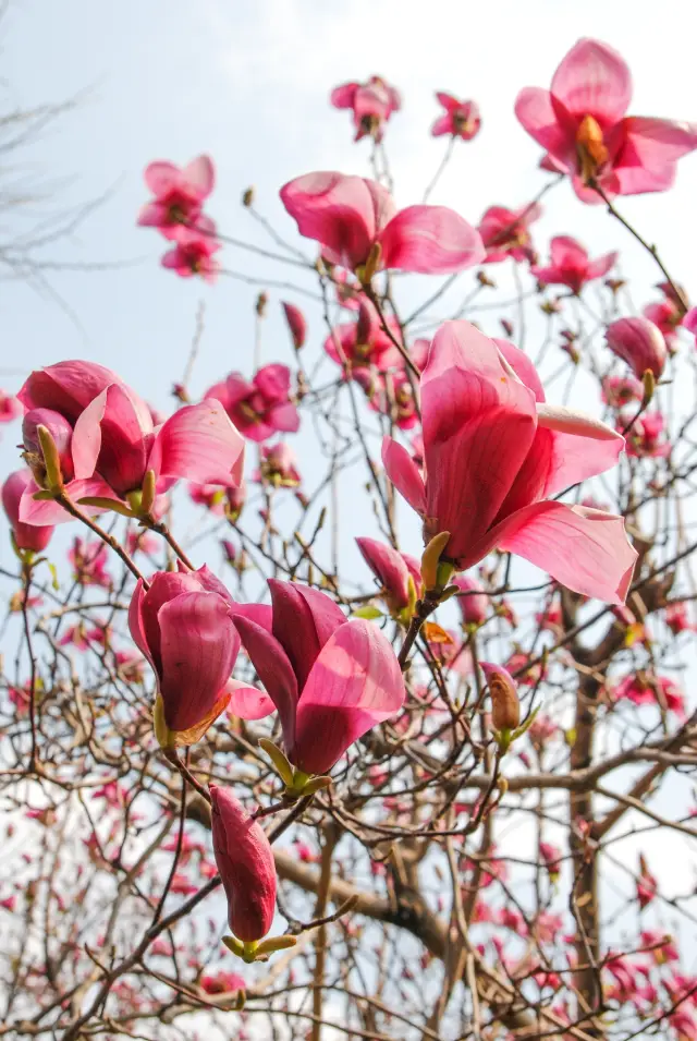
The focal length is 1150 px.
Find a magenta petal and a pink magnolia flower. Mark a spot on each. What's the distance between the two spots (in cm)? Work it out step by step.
Magenta petal: pixel (345, 695), depth ≈ 41.5 cm
Pink magnolia flower: pixel (509, 468), depth ≈ 44.0 cm
Difference across the image ≈ 10.4 cm
Depth difference = 44.0 − 41.5 = 2.5 cm
Straight-line distance = √(difference across the image² + depth difference²) = √(10.4² + 2.5²) = 10.7 cm
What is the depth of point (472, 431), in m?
0.440
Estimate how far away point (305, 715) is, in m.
0.422
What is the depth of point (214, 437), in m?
0.540
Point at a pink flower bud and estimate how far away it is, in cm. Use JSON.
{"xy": [187, 646], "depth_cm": 42.1}
